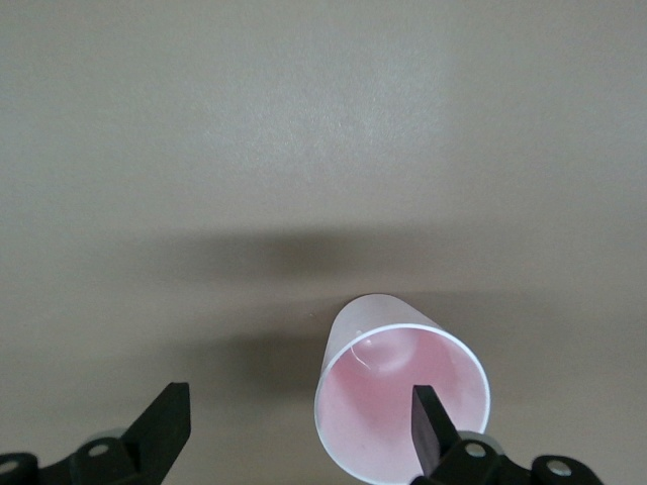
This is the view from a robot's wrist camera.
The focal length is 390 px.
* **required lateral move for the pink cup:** right
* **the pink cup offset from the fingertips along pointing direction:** 0.08 metres
